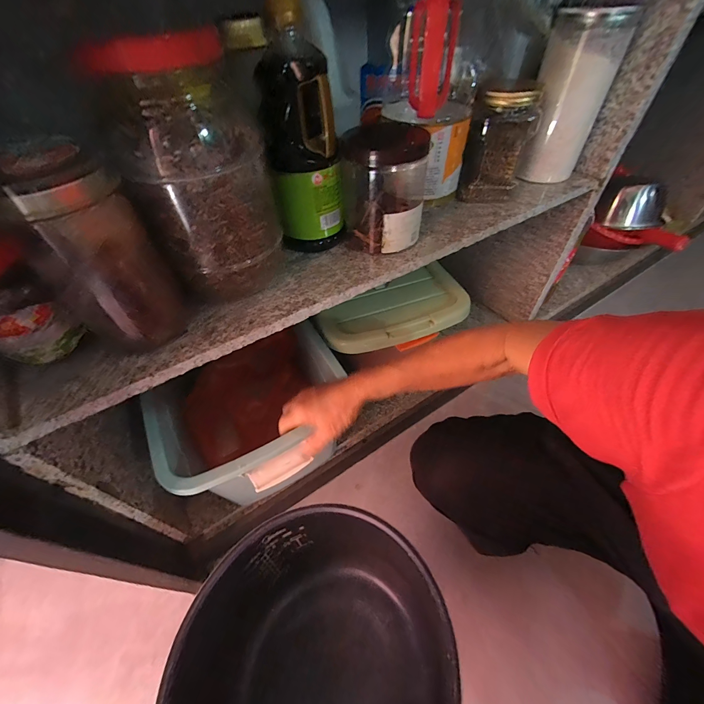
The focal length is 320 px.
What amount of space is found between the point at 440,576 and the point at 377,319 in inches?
17.94

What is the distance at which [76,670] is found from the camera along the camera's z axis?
1.579 ft

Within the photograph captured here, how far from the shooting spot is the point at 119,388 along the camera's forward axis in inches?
11.05

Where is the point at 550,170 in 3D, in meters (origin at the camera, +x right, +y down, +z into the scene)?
(0.333, -0.305, 0.533)

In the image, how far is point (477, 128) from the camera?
45.4 centimetres

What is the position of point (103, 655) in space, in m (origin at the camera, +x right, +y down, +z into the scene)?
(-0.390, 0.477, 0.499)

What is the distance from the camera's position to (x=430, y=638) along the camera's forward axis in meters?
0.328

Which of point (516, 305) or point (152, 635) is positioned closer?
point (152, 635)

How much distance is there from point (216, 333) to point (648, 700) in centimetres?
75.8

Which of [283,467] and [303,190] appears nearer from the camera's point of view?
[303,190]

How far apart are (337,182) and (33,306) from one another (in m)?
0.309

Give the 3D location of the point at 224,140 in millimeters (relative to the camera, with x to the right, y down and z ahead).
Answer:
(-99, -165, 247)

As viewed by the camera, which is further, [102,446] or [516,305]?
[516,305]

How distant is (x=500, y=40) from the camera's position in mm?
458

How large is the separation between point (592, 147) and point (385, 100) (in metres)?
0.360

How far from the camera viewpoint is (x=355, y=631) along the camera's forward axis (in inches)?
13.67

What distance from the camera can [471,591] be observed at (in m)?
0.532

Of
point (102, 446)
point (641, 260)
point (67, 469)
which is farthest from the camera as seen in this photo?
point (641, 260)

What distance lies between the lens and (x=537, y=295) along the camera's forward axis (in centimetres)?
73.2

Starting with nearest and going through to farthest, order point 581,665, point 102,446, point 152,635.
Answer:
1. point 102,446
2. point 581,665
3. point 152,635

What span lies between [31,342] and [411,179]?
0.436 metres

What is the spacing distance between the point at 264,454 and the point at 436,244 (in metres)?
0.351

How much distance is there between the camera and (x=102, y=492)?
1.125 ft
